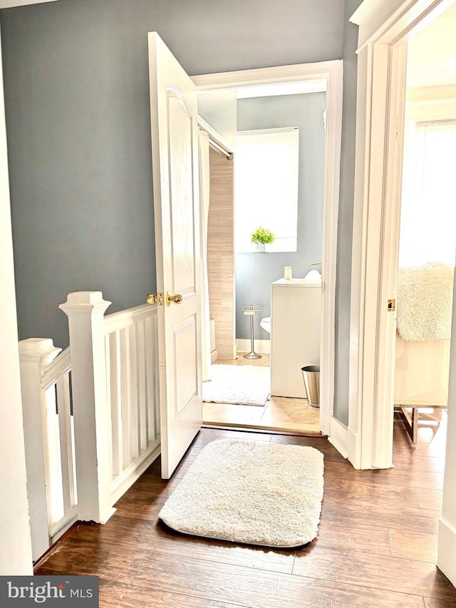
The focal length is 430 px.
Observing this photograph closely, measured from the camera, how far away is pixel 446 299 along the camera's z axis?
8.68 feet

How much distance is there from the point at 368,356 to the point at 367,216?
2.42 ft

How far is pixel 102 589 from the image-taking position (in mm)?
1550

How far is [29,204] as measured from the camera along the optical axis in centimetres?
304

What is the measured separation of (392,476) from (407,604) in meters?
0.89

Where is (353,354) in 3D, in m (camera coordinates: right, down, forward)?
(0.70, 0.28, 2.41)

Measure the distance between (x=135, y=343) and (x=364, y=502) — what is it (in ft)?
4.59

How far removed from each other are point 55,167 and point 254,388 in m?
2.34

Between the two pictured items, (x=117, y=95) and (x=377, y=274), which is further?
(x=117, y=95)

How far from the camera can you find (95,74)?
2.84 meters

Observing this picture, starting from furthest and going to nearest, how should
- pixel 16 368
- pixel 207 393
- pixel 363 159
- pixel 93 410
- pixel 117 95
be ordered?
pixel 207 393 > pixel 117 95 > pixel 363 159 > pixel 93 410 > pixel 16 368

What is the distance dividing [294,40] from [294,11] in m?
0.16

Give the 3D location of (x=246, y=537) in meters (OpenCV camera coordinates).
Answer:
(0.08, 0.97, 1.80)

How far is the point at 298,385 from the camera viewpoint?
11.7 feet

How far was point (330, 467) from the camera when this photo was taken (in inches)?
95.0

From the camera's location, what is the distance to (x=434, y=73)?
339cm

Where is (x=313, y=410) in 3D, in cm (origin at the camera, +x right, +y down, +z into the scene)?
(64, 80, 328)

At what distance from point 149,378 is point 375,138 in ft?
5.92

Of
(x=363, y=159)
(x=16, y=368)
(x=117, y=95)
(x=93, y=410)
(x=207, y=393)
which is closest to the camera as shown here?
(x=16, y=368)

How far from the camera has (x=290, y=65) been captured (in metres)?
2.61

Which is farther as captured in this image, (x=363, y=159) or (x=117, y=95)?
(x=117, y=95)

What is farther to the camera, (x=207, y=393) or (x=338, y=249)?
(x=207, y=393)

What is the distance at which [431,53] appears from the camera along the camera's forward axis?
308cm
